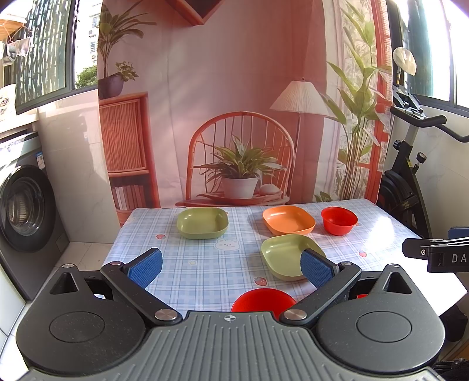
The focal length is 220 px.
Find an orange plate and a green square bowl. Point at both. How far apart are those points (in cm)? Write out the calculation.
Orange plate: at (282, 220), depth ≈ 68.3 cm
Green square bowl: at (196, 222), depth ≈ 67.2 cm
Offset across the image ≈ 27.1 cm
Depth offset = 68.3 − 67.2 = 1.1 cm
Total distance = √(offset across the image² + depth offset²) = √(27.1² + 1.1²) = 27.1 cm
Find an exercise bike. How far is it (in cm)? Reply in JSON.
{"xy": [399, 196], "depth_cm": 88.3}
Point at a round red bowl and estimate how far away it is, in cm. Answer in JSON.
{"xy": [258, 299], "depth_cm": 36.8}
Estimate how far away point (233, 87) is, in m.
0.698
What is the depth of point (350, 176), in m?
0.900
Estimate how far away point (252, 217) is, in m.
0.712
